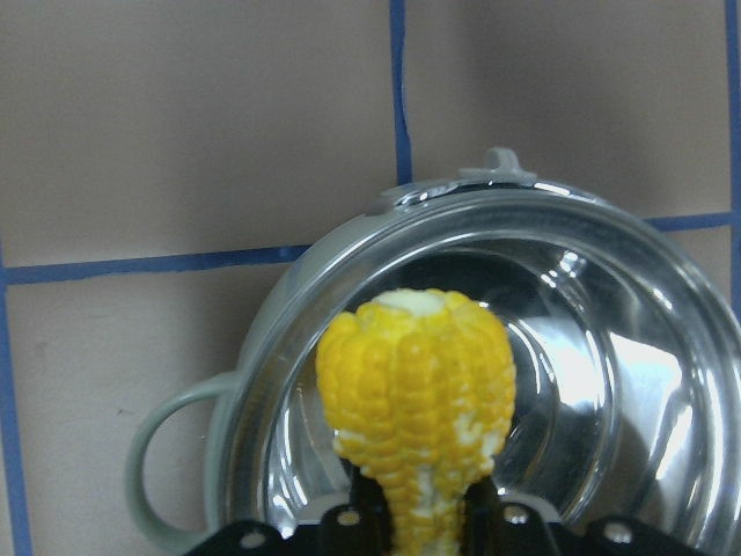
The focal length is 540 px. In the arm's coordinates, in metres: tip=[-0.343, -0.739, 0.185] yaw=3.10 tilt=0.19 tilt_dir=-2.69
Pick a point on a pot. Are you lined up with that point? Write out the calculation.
Pot: at (626, 346)
Spot straight below the gripper: (415, 472)
Gap right in the image ≈ 0.137 m
Gap up in the image ≈ 0.017 m
Image right, in the arm's axes = (cos(yaw), sin(yaw)) = (cos(3.10), sin(3.10)) = (-0.999, 0.042)
Image up, in the arm's axes = (-sin(yaw), cos(yaw)) = (-0.042, -0.999)
Move = gap right × image right + gap up × image up = 0.137 × (-0.999, 0.042) + 0.017 × (-0.042, -0.999) = (-0.138, -0.011) m
New position = tip + move = (-0.343, -0.739) + (-0.138, -0.011) = (-0.481, -0.750) m
Length of the move = √((-0.138)² + (-0.011)²) = 0.138 m
Lined up (within 0.02 m)? 0.138 ≥ 0.02, so no
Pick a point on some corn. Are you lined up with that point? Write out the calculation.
Corn: at (415, 370)
Spot straight below the gripper: (415, 472)
Gap right in the image ≈ -0.009 m
Gap up in the image ≈ 0.039 m
Image right, in the arm's axes = (cos(yaw), sin(yaw)) = (cos(3.10), sin(3.10)) = (-0.999, 0.042)
Image up, in the arm's axes = (-sin(yaw), cos(yaw)) = (-0.042, -0.999)
Move = gap right × image right + gap up × image up = -0.009 × (-0.999, 0.042) + 0.039 × (-0.042, -0.999) = (0.007, -0.039) m
New position = tip + move = (-0.343, -0.739) + (0.007, -0.039) = (-0.336, -0.778) m
Length of the move = √(0.007² + (-0.039)²) = 0.040 m
Lined up (within 0.02 m)? 0.040 ≥ 0.02, so no
